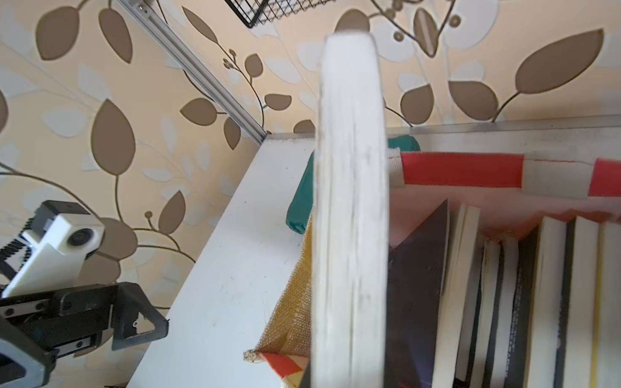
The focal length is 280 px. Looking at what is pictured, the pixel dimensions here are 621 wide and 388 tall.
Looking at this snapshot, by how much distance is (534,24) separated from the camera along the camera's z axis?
0.354 meters

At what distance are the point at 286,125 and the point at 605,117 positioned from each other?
68.9 cm

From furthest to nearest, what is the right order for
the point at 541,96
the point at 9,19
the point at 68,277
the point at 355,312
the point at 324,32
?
the point at 9,19
the point at 324,32
the point at 541,96
the point at 68,277
the point at 355,312

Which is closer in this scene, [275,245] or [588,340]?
[588,340]

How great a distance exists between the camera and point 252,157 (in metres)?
0.962

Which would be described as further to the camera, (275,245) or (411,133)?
(275,245)

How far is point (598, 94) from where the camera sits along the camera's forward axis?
374mm

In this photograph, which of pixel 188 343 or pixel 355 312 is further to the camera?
pixel 188 343

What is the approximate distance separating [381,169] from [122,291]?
383mm

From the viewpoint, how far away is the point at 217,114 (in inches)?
33.97

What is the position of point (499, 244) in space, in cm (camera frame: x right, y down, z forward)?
(17.1, 4.2, 23.5)

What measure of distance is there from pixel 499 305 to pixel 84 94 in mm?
809

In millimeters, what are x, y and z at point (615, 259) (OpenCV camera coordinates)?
(187, 37, 151)

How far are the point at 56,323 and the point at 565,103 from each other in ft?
2.292

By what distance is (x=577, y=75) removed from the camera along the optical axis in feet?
1.215

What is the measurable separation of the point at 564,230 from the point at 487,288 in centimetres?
7.1

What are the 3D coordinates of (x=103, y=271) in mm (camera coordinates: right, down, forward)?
(-470, 170, 697)

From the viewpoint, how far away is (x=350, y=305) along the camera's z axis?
0.062m

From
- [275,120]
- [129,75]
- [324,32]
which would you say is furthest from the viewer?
[275,120]

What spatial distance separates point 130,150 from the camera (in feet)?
2.355

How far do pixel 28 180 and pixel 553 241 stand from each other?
0.823 m

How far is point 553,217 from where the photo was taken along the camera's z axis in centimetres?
19.5

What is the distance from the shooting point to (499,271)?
0.223 metres
